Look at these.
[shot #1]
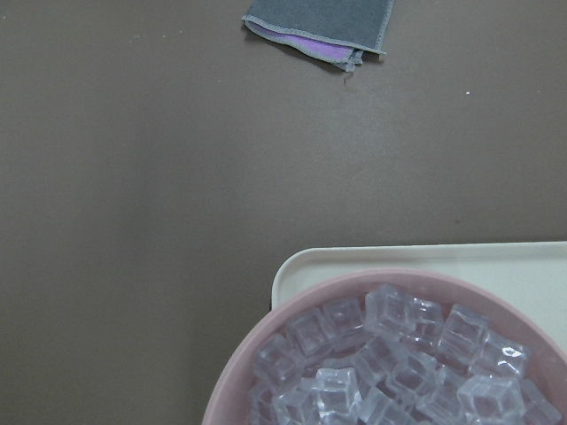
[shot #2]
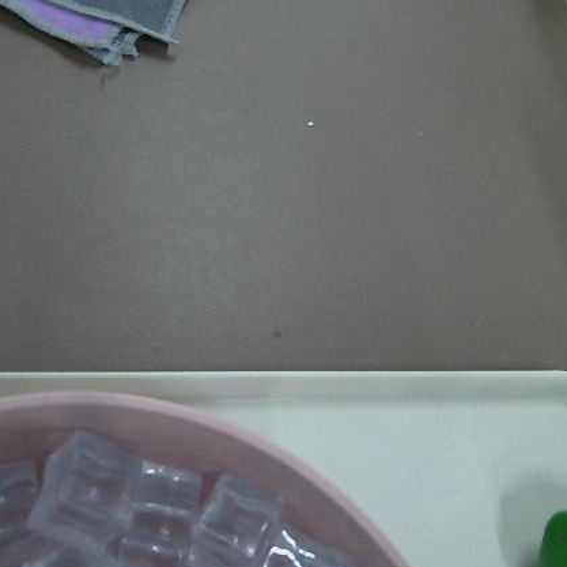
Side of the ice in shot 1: right.
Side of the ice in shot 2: left.
